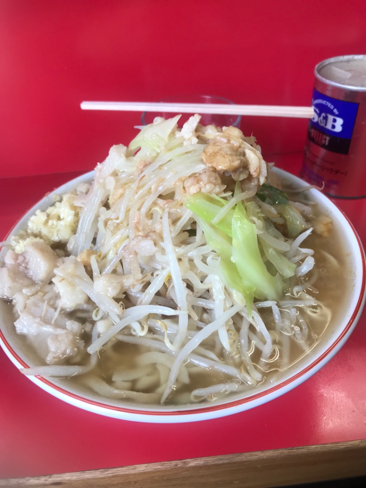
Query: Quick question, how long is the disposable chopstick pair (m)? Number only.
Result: 0.182
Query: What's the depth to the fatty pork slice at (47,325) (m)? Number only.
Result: 0.348
